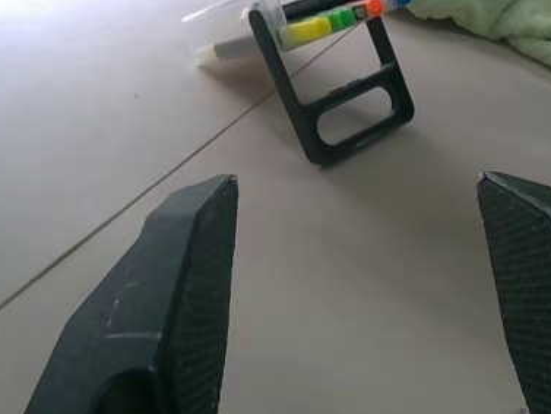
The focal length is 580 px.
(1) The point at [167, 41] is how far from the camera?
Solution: 42.1cm.
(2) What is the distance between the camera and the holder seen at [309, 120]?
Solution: 31.6cm.
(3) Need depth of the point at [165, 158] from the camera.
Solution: 33.1cm.
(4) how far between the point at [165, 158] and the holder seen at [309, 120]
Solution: 8.5cm.
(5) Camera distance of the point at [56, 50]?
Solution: 41.2cm.
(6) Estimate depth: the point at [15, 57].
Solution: 40.6cm.
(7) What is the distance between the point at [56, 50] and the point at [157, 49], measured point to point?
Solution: 7.1cm.
